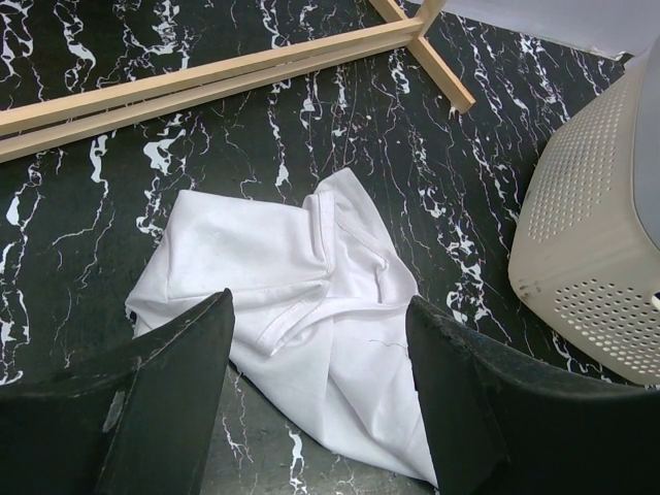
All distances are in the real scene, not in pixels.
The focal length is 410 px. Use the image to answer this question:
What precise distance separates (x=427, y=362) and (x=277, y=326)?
0.227 metres

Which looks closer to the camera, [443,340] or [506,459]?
[506,459]

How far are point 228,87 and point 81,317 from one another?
0.274 metres

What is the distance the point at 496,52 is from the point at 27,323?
29.24 inches

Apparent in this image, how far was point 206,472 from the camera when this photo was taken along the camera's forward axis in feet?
1.008

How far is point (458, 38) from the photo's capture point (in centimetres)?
64.7

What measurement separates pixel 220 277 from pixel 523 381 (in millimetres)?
283

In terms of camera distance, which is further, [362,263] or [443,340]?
[362,263]

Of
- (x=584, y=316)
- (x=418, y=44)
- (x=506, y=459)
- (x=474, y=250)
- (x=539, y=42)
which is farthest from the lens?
(x=539, y=42)

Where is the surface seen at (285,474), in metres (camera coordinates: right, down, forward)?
(-0.030, 0.182, 0.325)

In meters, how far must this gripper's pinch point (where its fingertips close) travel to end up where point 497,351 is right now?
0.072

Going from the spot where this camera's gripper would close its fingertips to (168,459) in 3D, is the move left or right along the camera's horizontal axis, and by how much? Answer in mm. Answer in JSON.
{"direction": "left", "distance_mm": 32}

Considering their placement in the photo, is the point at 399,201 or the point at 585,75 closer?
the point at 399,201

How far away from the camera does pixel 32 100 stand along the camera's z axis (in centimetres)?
37.2

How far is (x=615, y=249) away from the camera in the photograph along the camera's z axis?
35.1 centimetres

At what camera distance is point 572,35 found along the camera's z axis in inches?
29.95

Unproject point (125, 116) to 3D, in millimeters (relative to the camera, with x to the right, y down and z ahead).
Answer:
(-188, -128, 383)

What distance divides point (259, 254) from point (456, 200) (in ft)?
0.925

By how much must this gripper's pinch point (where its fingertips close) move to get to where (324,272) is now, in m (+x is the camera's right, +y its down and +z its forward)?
(0.003, 0.000, 0.198)

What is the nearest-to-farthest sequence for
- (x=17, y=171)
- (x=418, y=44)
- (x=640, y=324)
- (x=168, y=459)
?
(x=168, y=459), (x=17, y=171), (x=640, y=324), (x=418, y=44)

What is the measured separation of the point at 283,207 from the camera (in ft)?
1.189

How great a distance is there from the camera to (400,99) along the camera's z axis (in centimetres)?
54.4

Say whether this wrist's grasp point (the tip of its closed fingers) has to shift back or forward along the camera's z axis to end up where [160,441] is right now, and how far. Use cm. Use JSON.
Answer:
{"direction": "back", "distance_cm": 6.5}

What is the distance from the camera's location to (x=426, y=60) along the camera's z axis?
579 millimetres

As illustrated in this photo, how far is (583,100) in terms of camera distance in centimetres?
70.4

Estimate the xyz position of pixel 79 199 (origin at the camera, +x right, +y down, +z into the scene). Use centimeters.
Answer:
(-21.4, -4.5, 35.3)

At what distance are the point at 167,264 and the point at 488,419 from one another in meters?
0.281
